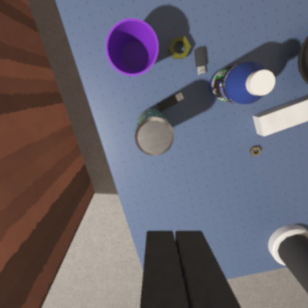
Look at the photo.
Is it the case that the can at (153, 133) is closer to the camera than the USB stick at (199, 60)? yes
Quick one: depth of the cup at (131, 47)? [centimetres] About 39.7 centimetres from the camera.
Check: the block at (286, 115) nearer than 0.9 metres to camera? yes
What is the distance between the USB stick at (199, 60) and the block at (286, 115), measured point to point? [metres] My estimate is 0.179 metres.
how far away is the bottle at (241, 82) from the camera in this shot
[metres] The depth is 0.316 metres.
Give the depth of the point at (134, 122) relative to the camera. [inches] Maybe 17.2 inches.
